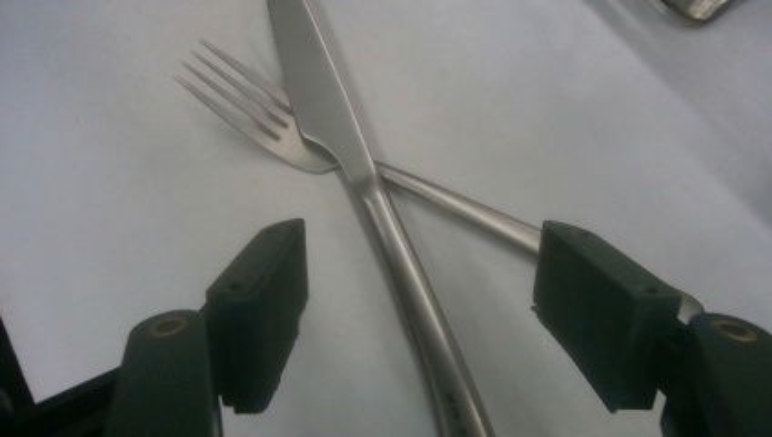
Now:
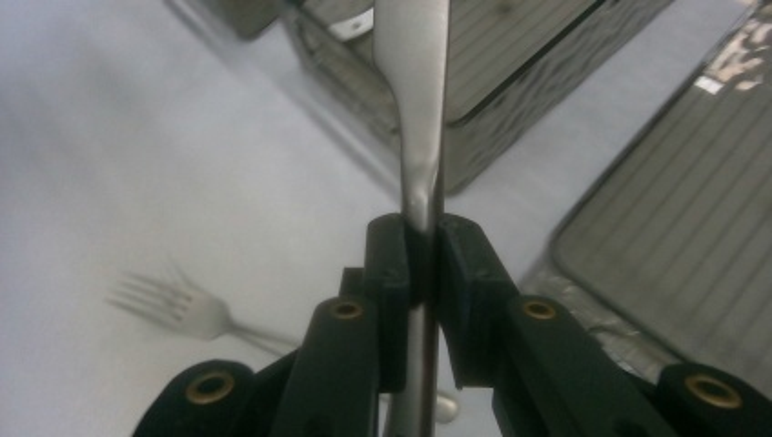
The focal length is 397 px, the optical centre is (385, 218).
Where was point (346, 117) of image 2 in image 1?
out of view
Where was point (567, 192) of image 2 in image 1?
out of view
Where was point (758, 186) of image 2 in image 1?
out of view
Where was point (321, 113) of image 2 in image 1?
out of view
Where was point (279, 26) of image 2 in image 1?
out of view
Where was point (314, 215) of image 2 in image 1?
[487, 29]
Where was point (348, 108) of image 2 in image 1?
out of view
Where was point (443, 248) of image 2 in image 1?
on the gripper
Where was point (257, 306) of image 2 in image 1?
[397, 140]
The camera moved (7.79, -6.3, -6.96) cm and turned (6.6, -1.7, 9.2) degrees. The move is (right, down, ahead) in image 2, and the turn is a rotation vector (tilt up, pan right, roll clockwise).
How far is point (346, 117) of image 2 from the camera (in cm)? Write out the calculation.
In image 1: out of view, so can't triangulate
Depth: about 25.9 cm
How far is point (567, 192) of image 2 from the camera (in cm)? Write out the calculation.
In image 1: out of view, so can't triangulate
Depth: about 22.2 cm
